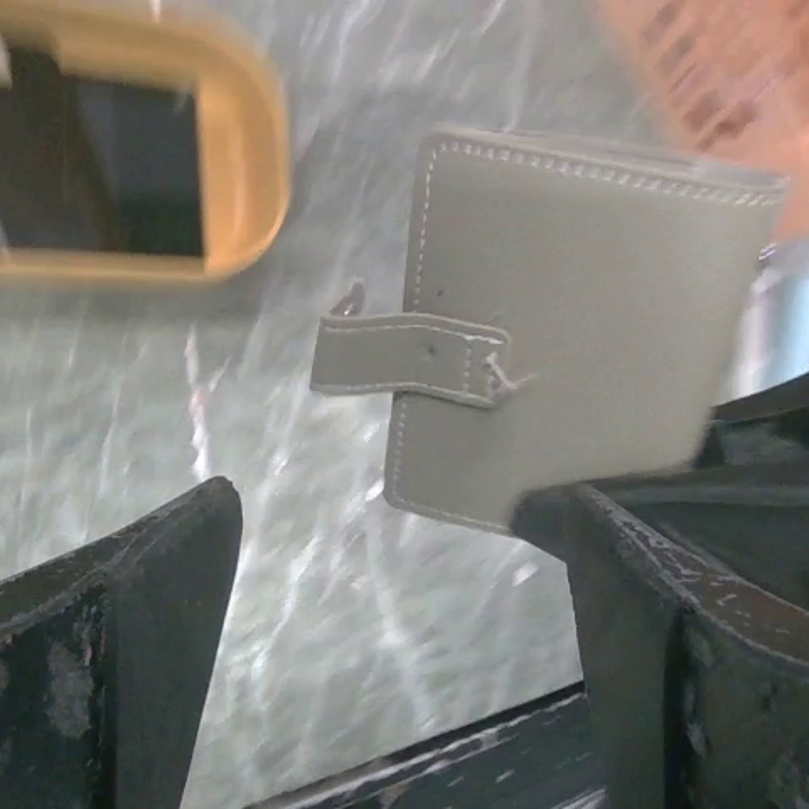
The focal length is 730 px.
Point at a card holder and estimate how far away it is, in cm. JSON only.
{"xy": [550, 354], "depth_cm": 17.0}
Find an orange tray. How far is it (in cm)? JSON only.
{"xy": [172, 54], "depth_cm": 30.2}
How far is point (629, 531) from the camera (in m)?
0.113
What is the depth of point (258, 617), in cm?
33.4
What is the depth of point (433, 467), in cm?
18.8
